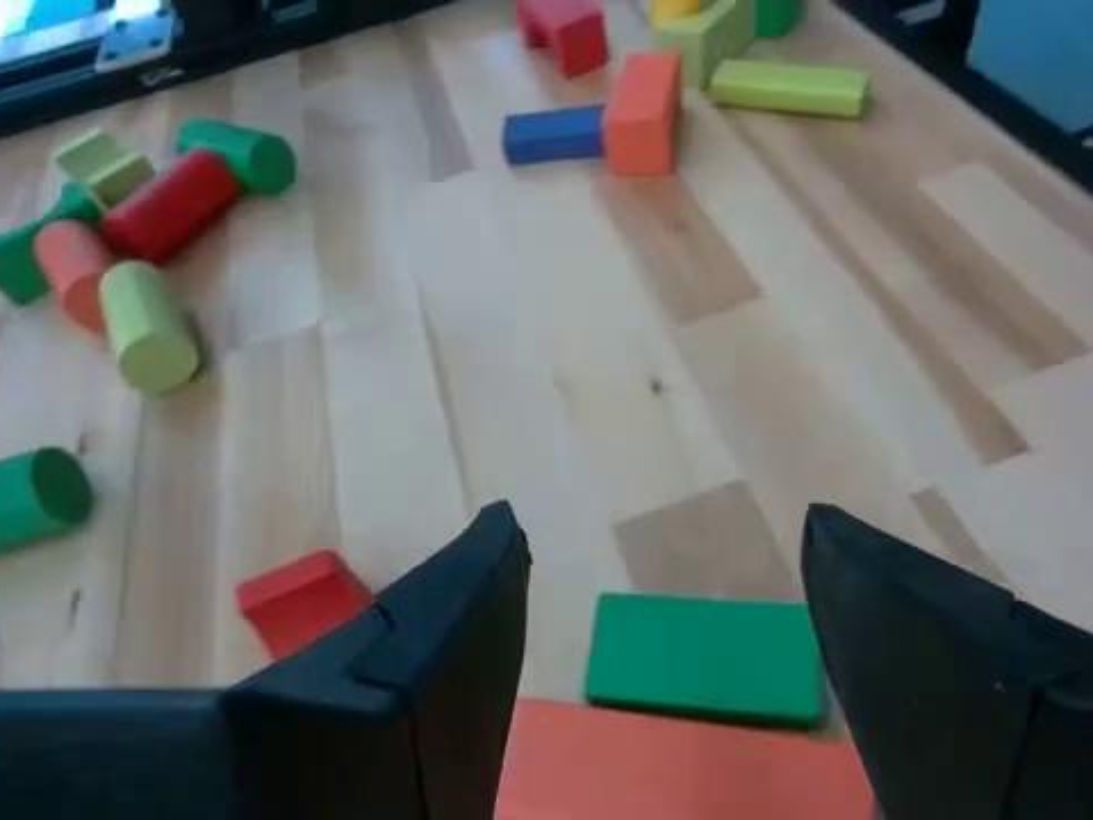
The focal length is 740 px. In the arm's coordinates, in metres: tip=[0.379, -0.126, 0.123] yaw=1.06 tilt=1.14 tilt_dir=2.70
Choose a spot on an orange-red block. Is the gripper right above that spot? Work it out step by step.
Orange-red block: at (684, 764)
Where the gripper would land: (706, 770)
Offset right in the image ≈ -0.005 m
Offset up in the image ≈ 0.002 m
Image right, in the arm's axes = (cos(yaw), sin(yaw)) = (cos(1.06), sin(1.06)) = (0.489, 0.872)
Image up, in the arm's axes = (-sin(yaw), cos(yaw)) = (-0.872, 0.489)
Move = offset right × image right + offset up × image up = -0.005 × (0.489, 0.872) + 0.002 × (-0.872, 0.489) = (-0.004, -0.003) m
Target = tip + move = (0.379, -0.126) + (-0.004, -0.003) = (0.375, -0.129) m
Distance to move = √((-0.004)² + (-0.003)²) = 0.005 m
Lined up (within 0.02 m)? 0.005 < 0.02, so yes
